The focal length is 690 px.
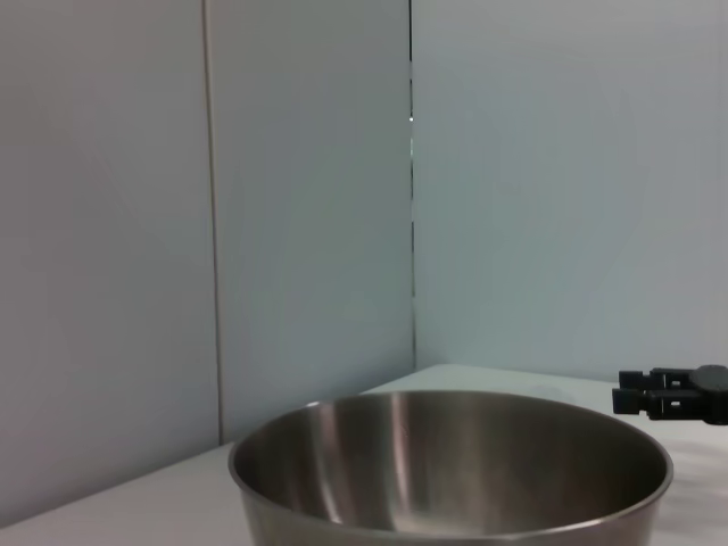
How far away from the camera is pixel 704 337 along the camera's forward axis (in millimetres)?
783

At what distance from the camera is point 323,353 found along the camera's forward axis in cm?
79.8

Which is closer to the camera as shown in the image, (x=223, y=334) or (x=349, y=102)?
(x=223, y=334)

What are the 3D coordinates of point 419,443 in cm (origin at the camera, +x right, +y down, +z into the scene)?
(4.0, 10.7, 44.3)

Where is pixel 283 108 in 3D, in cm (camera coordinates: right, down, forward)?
(-7.5, -17.4, 72.2)

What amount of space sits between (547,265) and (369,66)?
1.094 feet

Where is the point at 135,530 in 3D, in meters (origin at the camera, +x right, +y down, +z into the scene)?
(-0.148, 0.172, 0.470)

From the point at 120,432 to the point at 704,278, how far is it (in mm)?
629

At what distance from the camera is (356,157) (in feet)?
2.768

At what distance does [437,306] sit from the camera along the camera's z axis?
96.4 cm

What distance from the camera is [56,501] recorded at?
0.519 meters

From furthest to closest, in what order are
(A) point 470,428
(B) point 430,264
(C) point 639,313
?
(B) point 430,264
(C) point 639,313
(A) point 470,428

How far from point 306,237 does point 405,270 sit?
9.18 inches

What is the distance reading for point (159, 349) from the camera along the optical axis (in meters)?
0.593

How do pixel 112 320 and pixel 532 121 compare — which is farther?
pixel 532 121

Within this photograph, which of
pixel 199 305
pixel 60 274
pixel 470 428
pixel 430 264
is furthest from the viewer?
pixel 430 264

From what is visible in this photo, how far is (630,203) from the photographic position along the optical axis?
0.812 m

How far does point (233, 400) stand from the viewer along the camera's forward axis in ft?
2.202

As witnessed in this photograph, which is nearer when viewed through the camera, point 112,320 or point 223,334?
point 112,320

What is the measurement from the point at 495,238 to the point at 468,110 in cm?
17.2

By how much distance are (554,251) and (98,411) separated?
22.36 inches

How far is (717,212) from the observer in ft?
2.513

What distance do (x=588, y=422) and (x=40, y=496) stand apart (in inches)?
15.17
